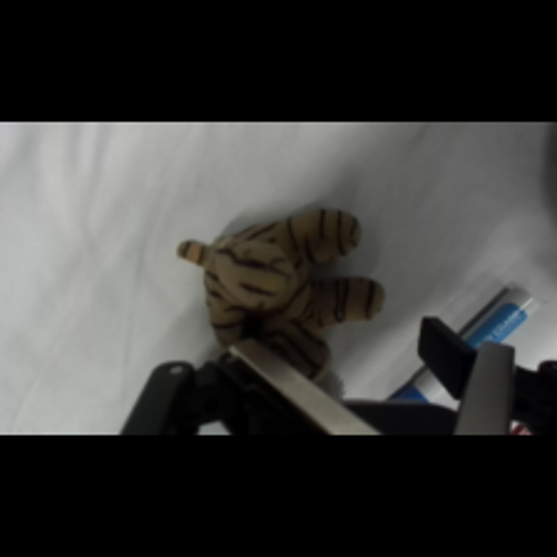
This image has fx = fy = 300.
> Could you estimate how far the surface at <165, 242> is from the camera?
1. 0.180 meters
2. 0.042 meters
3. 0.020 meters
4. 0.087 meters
1. 0.180 meters
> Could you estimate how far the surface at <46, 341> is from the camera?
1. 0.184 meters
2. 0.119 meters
1. 0.184 meters
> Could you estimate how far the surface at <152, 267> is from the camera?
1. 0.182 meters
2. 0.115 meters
1. 0.182 meters
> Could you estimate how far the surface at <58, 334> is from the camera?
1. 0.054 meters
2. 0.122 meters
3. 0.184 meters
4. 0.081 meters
3. 0.184 meters
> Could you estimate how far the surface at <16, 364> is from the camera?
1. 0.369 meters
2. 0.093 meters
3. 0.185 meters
3. 0.185 meters
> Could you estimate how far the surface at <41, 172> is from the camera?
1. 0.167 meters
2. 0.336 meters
1. 0.167 meters
